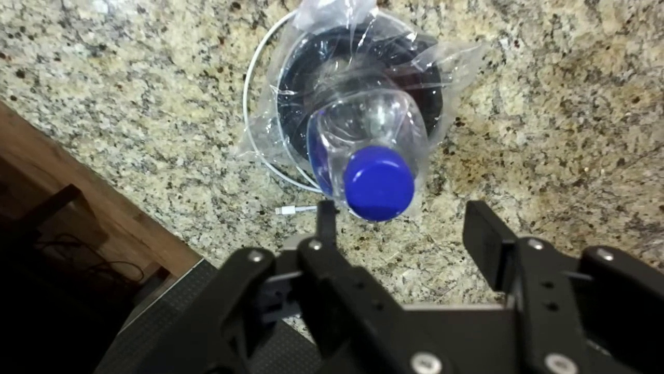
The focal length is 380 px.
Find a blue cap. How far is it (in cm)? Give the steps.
Position in the image: (379, 183)
Opposite edges: (378, 146), (378, 221)
Size in the image = 221 − 146 = 75 px
Physical size ≈ 3.1 cm
Depth = focal length × physical size ÷ size in the image = 380 × 3.1 ÷ 75 = 15.7 cm
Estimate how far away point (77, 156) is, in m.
0.323
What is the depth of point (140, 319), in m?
1.366
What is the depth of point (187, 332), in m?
0.086
